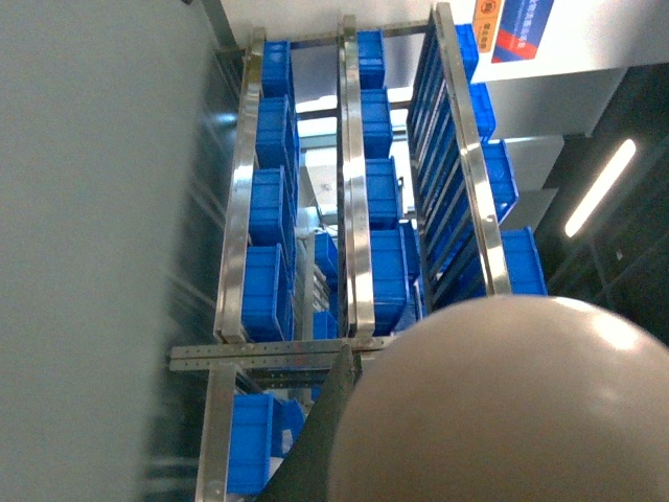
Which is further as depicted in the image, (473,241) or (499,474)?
(473,241)

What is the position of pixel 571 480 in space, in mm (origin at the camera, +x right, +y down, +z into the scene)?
(34, 32, 63)

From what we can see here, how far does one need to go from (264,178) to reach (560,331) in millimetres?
2033

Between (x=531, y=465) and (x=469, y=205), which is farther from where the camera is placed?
(x=469, y=205)

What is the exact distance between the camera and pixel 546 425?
6.6 cm

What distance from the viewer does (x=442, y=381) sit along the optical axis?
74 millimetres

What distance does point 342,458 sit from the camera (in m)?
0.077

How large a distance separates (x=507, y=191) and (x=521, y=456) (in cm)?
200.3

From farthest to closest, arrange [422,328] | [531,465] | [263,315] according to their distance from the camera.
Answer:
[263,315] > [422,328] > [531,465]

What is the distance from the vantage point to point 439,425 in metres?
0.070

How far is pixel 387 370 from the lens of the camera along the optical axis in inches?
3.22

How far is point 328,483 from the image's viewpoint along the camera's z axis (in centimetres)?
7.7

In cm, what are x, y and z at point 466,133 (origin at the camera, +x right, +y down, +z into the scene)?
(55.3, -60.2, 194.2)

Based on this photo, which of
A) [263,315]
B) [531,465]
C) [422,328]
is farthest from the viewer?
[263,315]

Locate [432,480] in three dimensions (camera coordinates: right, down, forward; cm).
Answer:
(1.4, 3.4, 6.7)

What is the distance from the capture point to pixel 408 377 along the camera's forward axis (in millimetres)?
78

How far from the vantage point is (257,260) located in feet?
6.014

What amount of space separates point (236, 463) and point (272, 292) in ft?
2.149

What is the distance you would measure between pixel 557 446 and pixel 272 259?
1.805 meters

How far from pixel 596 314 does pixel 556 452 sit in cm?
2.9

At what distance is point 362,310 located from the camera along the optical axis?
1.647 meters

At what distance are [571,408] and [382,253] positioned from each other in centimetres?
171.6
